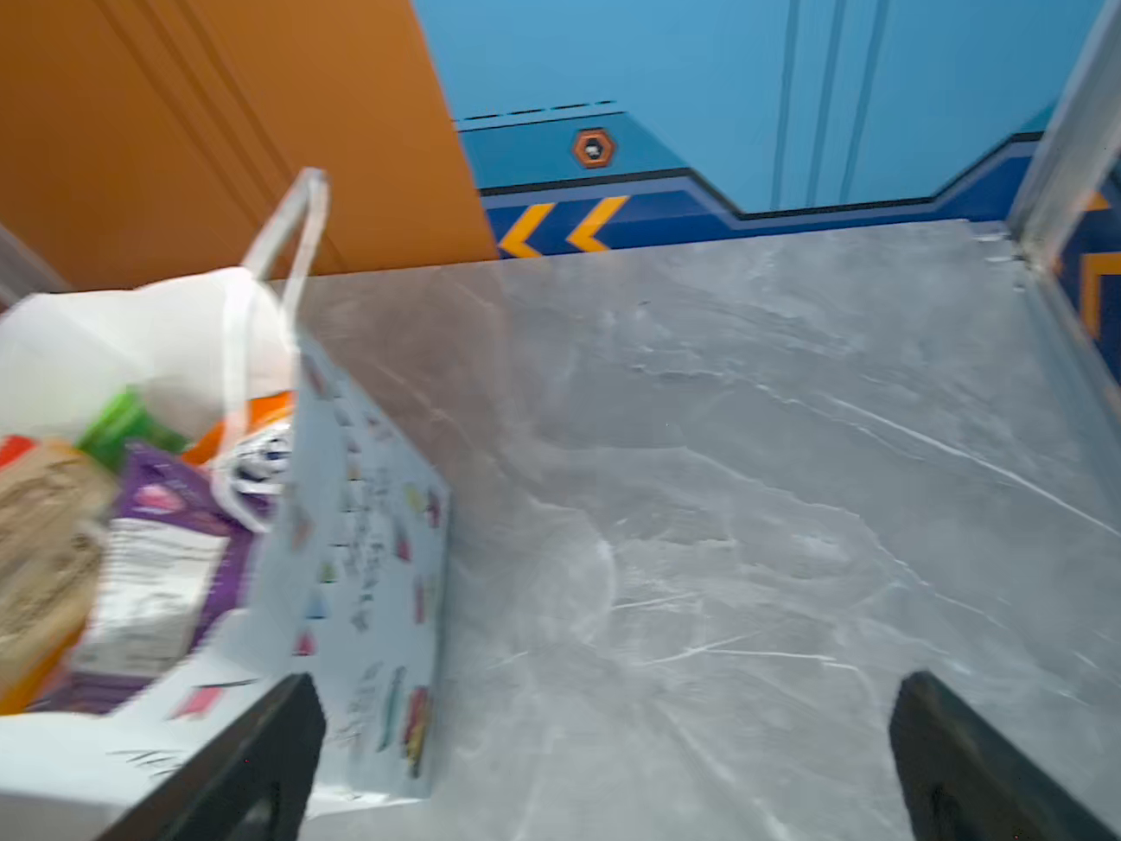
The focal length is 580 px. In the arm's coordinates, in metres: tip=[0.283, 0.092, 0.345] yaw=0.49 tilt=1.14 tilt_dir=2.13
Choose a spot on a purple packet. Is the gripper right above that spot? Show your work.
Purple packet: pixel (177, 547)
Going straight down, the gripper lands at: (682, 820)
Gap right in the image ≈ -0.209 m
Gap up in the image ≈ 0.086 m
Image right, in the arm's axes = (cos(yaw), sin(yaw)) = (cos(0.49), sin(0.49)) = (0.882, 0.471)
Image up, in the arm's axes = (-sin(yaw), cos(yaw)) = (-0.471, 0.882)
Move = gap right × image right + gap up × image up = -0.209 × (0.882, 0.471) + 0.086 × (-0.471, 0.882) = (-0.225, -0.023) m
New position = tip + move = (0.283, 0.092) + (-0.225, -0.023) = (0.058, 0.069) m
Length of the move = √((-0.225)² + (-0.023)²) = 0.226 m
Lined up (within 0.02 m)? 0.226 ≥ 0.02, so no
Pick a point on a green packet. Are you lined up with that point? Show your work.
Green packet: pixel (125, 421)
Going straight down, the gripper lands at: (682, 820)
Gap right in the image ≈ -0.283 m
Gap up in the image ≈ 0.162 m
Image right, in the arm's axes = (cos(yaw), sin(yaw)) = (cos(0.49), sin(0.49)) = (0.882, 0.471)
Image up, in the arm's axes = (-sin(yaw), cos(yaw)) = (-0.471, 0.882)
Move = gap right × image right + gap up × image up = -0.283 × (0.882, 0.471) + 0.162 × (-0.471, 0.882) = (-0.326, 0.010) m
New position = tip + move = (0.283, 0.092) + (-0.326, 0.010) = (-0.043, 0.102) m
Length of the move = √((-0.326)² + 0.010²) = 0.326 m
Lined up (within 0.02 m)? 0.326 ≥ 0.02, so no
